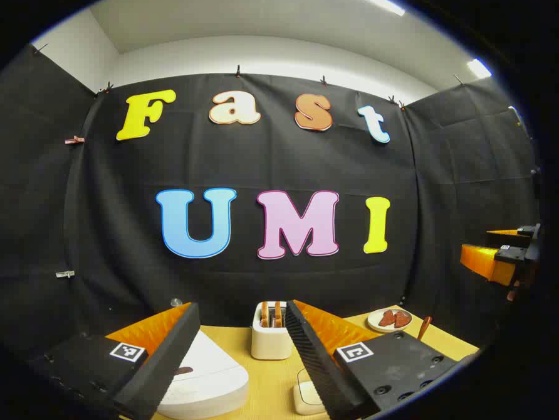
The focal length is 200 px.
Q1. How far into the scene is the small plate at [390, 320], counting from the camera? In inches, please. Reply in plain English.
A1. Looks like 24.2 in.

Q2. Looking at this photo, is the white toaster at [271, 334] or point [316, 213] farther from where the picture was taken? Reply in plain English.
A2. I think point [316, 213].

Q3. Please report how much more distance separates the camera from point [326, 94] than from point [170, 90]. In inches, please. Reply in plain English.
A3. 6.8 in.

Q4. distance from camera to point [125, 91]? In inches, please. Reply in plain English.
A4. Looks like 26.5 in.

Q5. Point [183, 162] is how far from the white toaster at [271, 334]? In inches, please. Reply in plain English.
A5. Just about 30.5 in.

